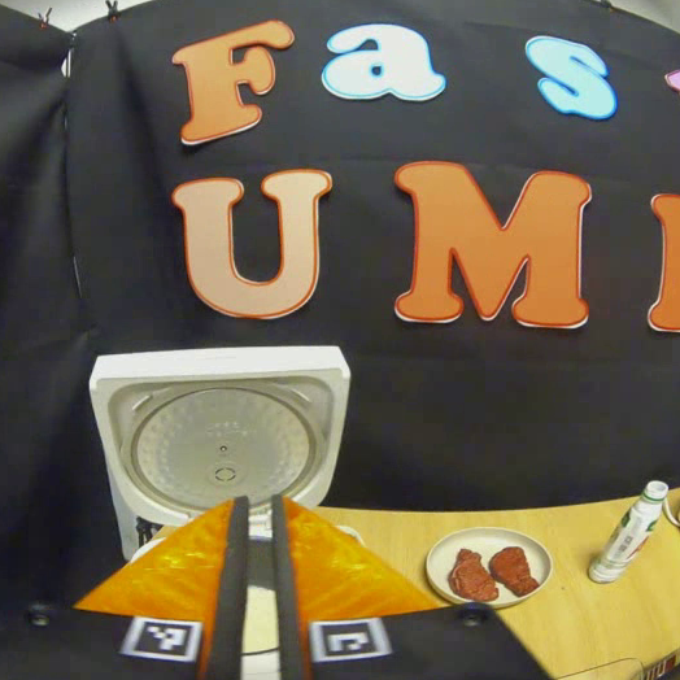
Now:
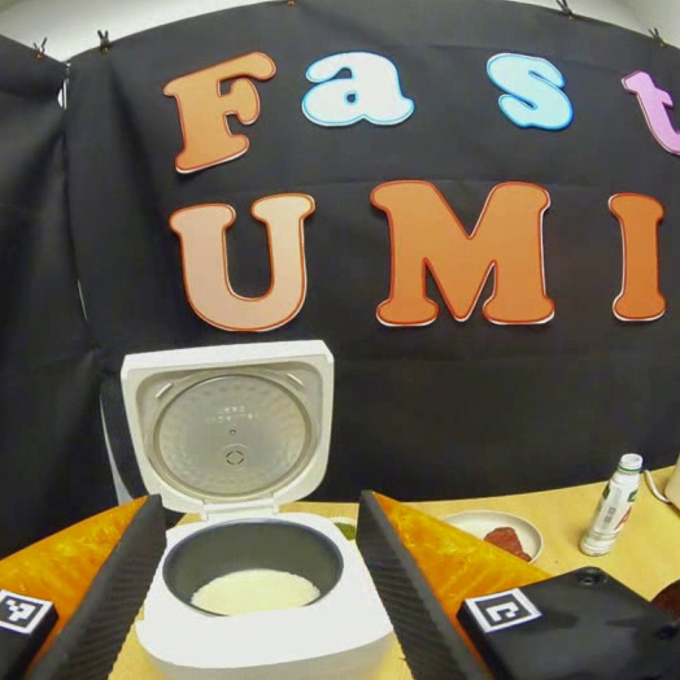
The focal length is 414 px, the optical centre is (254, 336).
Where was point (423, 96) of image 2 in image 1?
[456, 73]
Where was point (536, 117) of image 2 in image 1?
[578, 104]
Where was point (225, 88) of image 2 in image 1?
[238, 57]
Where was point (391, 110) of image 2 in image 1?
[420, 86]
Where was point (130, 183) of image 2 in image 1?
[132, 155]
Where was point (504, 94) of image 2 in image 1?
[544, 77]
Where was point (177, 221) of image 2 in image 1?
[180, 195]
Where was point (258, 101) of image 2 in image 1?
[274, 71]
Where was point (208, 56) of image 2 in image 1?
[221, 24]
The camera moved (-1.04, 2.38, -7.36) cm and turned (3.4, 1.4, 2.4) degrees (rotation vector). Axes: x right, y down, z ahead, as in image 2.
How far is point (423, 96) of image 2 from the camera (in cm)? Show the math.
Match in image 1: (456, 73)
Lens distortion: too large to triangulate
Depth ~ 65.6 cm
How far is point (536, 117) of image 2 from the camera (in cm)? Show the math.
Match in image 1: (578, 104)
Lens distortion: too large to triangulate
Depth ~ 56.8 cm
